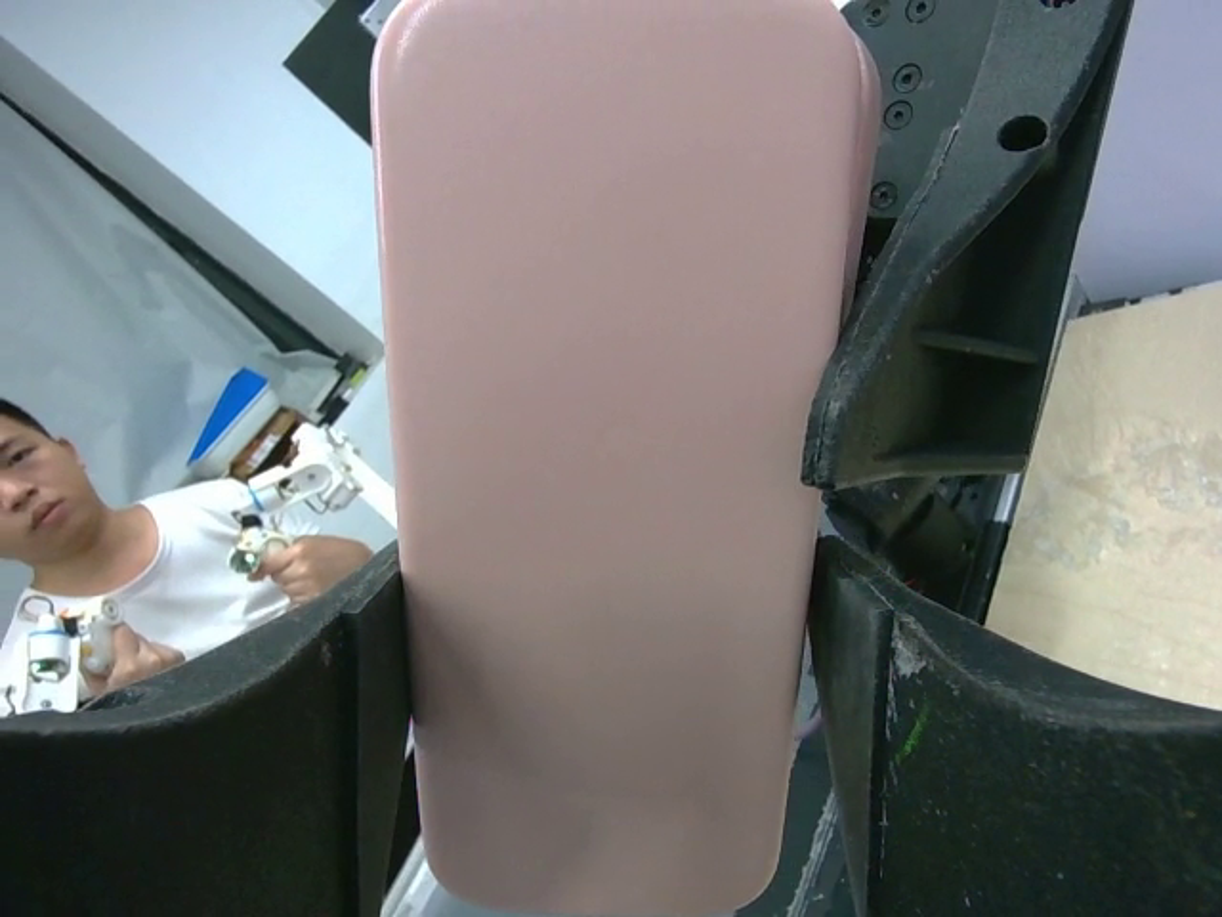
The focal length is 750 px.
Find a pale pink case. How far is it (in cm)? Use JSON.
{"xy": [621, 182], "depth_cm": 10.2}
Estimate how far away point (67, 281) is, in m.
2.251
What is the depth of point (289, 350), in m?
2.548
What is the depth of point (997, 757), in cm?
6.8
